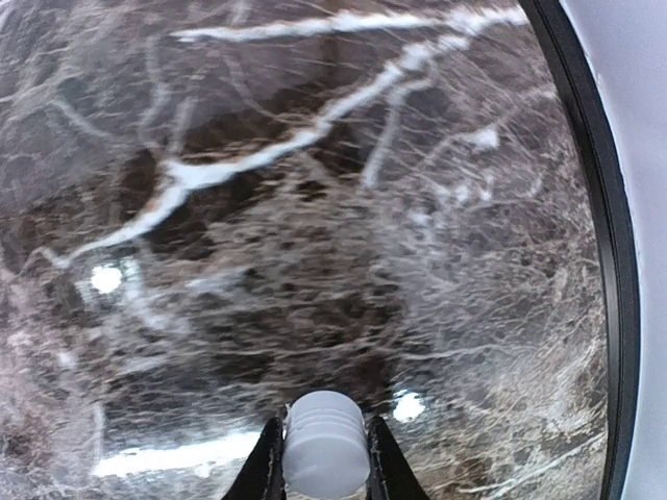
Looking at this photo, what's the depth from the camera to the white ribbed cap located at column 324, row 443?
78 millimeters
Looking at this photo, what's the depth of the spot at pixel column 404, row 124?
96 millimeters
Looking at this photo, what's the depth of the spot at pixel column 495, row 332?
104 millimeters
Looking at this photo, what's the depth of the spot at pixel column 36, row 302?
99 millimeters
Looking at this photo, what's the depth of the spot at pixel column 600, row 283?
104 millimeters
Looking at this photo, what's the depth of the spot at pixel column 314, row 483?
77 millimeters
